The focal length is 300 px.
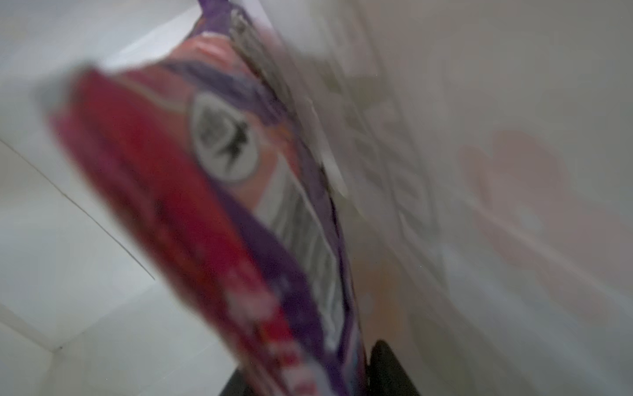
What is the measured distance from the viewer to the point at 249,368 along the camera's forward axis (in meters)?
0.065

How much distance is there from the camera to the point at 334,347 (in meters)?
0.073

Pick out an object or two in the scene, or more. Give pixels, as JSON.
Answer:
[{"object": "purple packet", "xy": [235, 216]}]

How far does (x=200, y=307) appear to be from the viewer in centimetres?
6.0

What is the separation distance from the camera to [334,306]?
0.076m

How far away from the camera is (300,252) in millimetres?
70

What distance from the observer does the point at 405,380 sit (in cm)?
7.3

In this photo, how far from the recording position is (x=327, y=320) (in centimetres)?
7.2

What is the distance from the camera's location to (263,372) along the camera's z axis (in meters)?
0.065
